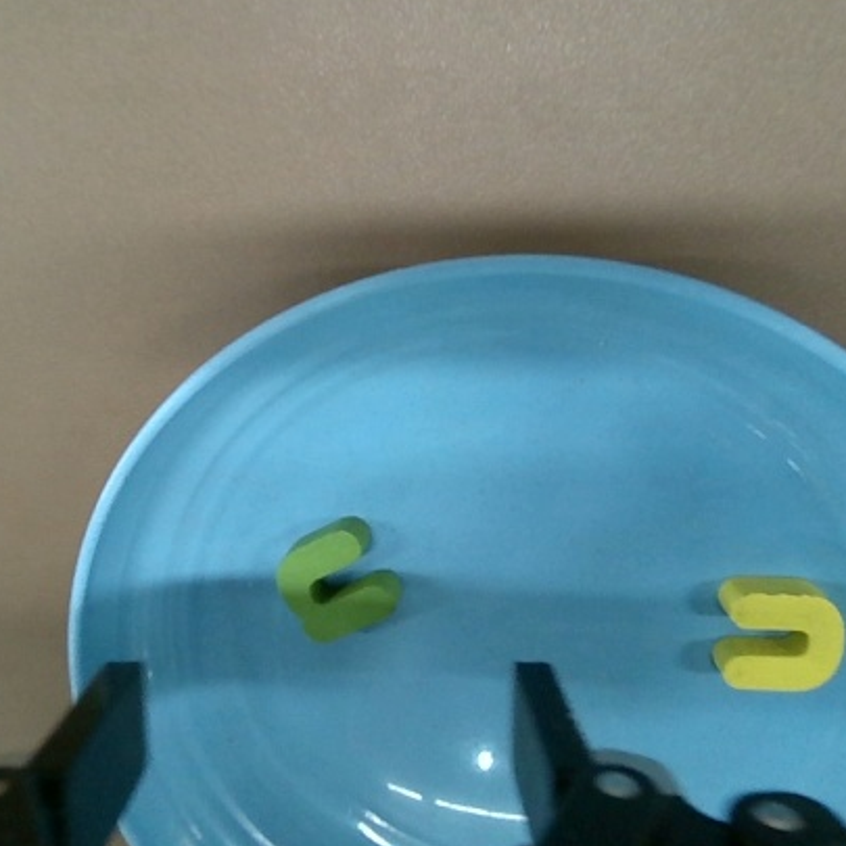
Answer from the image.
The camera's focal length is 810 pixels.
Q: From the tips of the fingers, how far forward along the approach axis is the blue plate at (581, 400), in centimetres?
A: 0.7 centimetres
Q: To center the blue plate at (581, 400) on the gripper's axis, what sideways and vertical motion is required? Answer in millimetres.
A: right: 52 millimetres, then up: 59 millimetres
